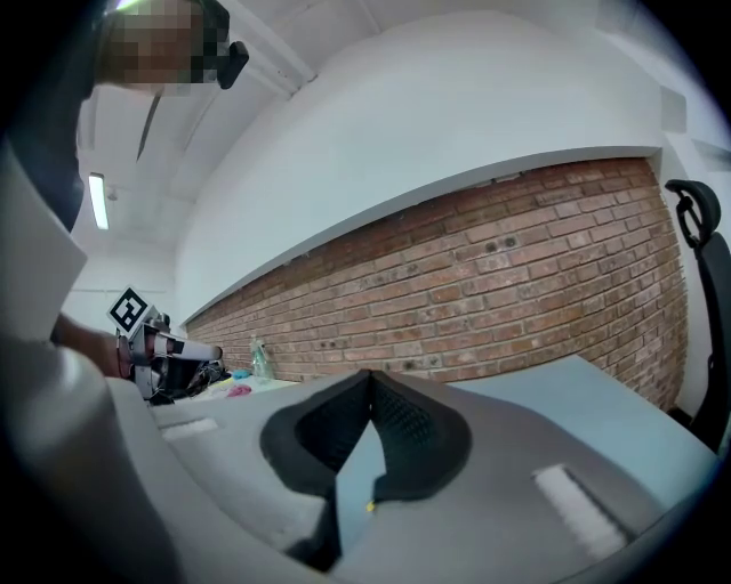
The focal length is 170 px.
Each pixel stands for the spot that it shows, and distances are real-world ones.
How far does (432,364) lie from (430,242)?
0.44 metres

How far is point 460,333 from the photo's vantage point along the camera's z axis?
0.55 meters

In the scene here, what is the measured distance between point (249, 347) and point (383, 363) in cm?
104.5

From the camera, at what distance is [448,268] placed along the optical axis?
573mm

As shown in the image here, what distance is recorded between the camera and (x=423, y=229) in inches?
24.00

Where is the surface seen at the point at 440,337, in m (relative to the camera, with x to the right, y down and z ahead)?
(0.249, 0.167, 0.579)

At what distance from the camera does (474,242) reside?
534mm

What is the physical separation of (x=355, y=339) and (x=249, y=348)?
3.080 ft

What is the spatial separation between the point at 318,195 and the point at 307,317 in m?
0.57

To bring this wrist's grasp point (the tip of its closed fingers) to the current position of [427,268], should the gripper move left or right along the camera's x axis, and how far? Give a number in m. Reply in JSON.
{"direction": "right", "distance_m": 0.214}

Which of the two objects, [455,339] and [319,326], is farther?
[319,326]

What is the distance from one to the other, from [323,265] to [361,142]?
1.822 feet

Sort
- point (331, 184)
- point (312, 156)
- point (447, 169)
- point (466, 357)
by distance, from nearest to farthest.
1. point (447, 169)
2. point (466, 357)
3. point (331, 184)
4. point (312, 156)

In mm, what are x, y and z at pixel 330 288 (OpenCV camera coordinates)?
(-178, -9, 779)

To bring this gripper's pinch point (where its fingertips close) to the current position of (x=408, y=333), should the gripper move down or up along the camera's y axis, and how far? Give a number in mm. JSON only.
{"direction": "down", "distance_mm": 109}

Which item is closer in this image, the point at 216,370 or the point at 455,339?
the point at 455,339

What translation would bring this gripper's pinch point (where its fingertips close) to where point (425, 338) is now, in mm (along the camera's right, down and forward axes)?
(208, 122, 494)

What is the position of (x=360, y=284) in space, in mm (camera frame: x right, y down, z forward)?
(-39, -22, 714)

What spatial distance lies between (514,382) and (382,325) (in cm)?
50.2

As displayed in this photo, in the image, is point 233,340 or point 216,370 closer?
point 216,370

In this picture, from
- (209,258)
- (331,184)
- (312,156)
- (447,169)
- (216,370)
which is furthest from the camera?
(209,258)

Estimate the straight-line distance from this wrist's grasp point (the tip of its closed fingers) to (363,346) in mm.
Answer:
624

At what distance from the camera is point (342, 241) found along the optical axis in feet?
2.48

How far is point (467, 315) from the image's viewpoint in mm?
541

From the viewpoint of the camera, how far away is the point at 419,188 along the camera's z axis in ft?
1.59

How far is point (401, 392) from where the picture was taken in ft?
0.27

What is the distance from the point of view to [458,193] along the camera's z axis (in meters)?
0.55
